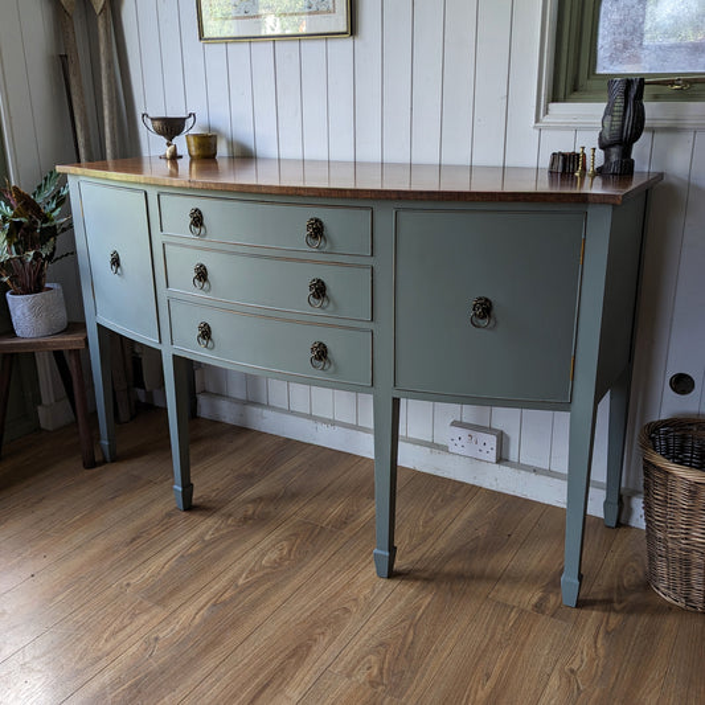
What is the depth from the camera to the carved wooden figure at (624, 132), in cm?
168.7
